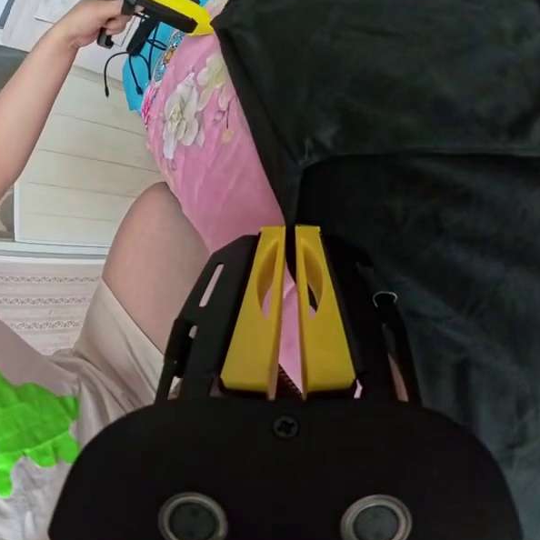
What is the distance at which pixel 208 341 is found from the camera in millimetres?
73

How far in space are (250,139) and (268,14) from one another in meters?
0.149

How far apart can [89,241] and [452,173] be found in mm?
1787

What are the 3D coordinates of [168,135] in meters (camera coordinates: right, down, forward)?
(-0.180, -0.225, 0.381)

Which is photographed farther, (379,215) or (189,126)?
(189,126)

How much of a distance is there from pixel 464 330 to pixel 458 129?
0.117 metres

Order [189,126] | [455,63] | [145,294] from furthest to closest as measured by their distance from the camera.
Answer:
[145,294] → [189,126] → [455,63]

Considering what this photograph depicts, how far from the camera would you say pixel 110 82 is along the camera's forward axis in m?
0.770

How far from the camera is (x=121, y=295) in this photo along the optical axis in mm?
458

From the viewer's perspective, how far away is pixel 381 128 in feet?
0.444

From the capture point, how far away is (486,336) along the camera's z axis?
0.115 m

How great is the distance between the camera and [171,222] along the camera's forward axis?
0.477 meters

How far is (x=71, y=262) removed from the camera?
1350 mm

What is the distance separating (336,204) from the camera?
175mm

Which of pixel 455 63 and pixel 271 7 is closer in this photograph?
pixel 455 63

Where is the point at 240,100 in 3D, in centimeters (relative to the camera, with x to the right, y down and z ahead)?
(-3.5, -18.3, 23.7)

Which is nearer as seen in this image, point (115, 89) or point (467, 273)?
point (467, 273)

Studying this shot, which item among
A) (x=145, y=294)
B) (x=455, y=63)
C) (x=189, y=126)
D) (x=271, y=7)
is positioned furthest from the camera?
(x=145, y=294)

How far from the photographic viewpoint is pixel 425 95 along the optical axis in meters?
0.113

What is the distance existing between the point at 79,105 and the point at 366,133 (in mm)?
1288

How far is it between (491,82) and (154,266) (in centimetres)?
52.8

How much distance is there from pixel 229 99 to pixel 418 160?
0.772ft

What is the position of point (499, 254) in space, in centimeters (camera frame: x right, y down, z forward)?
(12.8, -0.3, 10.8)
